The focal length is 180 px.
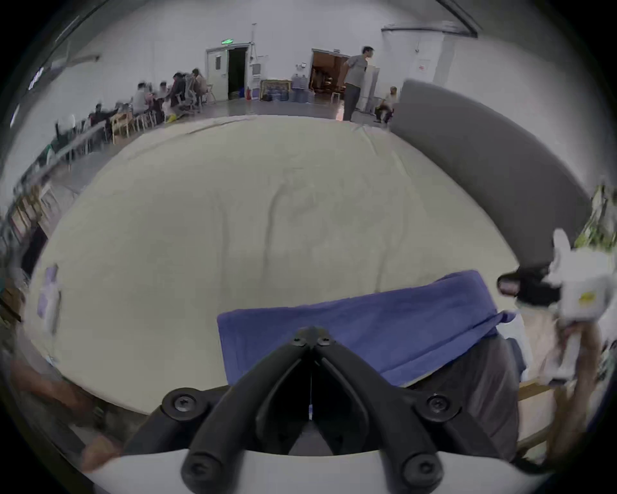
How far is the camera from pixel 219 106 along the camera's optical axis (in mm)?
3730

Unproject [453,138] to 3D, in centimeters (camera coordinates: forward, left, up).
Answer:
(70.1, -82.4, 62.0)

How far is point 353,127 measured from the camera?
3.390 ft

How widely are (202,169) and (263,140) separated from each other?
0.314 m

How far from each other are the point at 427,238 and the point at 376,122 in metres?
5.317

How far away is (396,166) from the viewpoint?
68.1cm

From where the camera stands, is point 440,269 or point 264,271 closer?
point 264,271

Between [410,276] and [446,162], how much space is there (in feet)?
3.122

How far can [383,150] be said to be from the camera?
79.7cm

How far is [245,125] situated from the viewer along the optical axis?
2.640ft

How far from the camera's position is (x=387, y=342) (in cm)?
17.9

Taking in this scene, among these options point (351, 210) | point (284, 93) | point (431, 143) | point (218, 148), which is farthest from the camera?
point (284, 93)

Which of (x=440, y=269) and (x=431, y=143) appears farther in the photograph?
(x=431, y=143)

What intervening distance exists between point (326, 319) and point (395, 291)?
102mm

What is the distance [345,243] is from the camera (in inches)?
14.00

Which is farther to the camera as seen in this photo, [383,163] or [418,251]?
[383,163]

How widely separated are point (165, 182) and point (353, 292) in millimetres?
584

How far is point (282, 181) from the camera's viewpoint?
468 mm

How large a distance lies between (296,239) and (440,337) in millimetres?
290

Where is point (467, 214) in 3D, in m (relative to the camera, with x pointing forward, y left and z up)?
(0.565, -0.659, 0.140)

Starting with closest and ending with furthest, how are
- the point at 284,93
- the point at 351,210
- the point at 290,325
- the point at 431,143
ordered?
the point at 290,325, the point at 351,210, the point at 431,143, the point at 284,93

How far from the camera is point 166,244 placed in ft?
0.958

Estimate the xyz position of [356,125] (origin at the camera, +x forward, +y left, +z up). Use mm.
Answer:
(1121, -353, 897)
